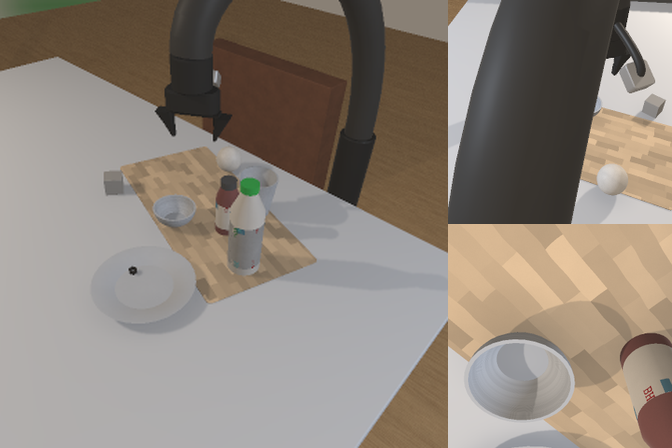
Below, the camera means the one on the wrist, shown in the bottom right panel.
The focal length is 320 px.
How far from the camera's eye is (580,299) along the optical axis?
9.23 inches

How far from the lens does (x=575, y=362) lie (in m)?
0.266

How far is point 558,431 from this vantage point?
1.037ft

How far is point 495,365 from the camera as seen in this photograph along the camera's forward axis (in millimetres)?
259

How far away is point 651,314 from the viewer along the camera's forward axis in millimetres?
243

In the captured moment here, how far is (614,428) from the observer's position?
31.3 cm

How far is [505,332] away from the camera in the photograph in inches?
9.77

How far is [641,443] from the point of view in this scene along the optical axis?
32.6 centimetres

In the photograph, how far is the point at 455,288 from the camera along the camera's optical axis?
0.227 metres

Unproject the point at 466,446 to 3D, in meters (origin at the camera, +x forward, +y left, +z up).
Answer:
(0.326, 0.098, -0.116)
